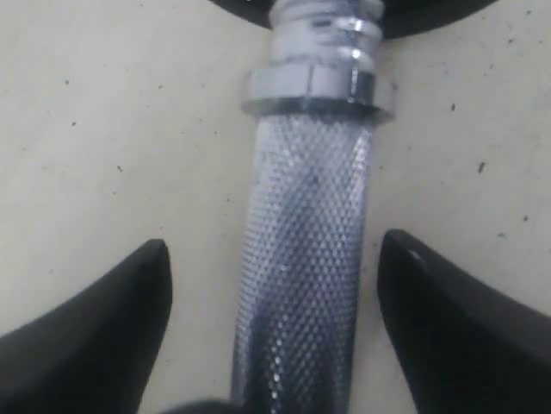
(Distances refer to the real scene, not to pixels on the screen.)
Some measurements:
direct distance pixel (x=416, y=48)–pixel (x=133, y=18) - 10.6 centimetres
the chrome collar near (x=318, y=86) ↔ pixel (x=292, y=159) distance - 1.5 centimetres
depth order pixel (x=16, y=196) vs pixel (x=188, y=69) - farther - pixel (x=16, y=196)
